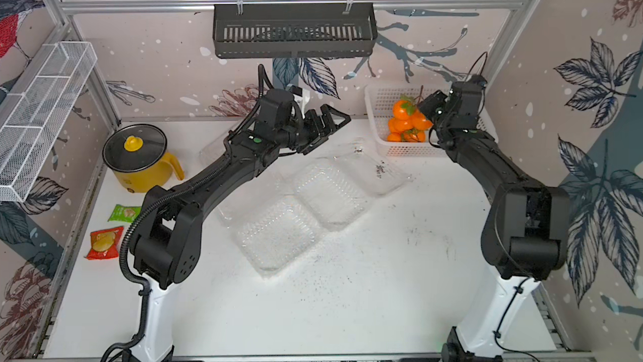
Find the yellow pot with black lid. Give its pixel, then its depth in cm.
(139, 160), 105.0 cm
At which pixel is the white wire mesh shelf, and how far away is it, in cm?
(4, 176), 70.1 cm
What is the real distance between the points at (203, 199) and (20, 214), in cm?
54.3
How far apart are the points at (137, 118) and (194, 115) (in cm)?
19.9
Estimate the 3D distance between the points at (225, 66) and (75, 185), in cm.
58.5
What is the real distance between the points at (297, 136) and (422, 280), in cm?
49.1
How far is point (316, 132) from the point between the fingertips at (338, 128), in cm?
10.8
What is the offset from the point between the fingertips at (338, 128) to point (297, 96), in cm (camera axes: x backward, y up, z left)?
2.5, 7.1, 9.8
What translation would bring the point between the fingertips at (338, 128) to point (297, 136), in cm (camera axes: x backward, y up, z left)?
8.8, -2.2, 10.3
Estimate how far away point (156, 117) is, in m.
1.263
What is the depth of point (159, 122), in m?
1.242
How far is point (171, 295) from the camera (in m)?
0.581
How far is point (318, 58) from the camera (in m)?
1.120
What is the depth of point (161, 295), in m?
0.561
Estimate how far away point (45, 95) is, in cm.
85.5
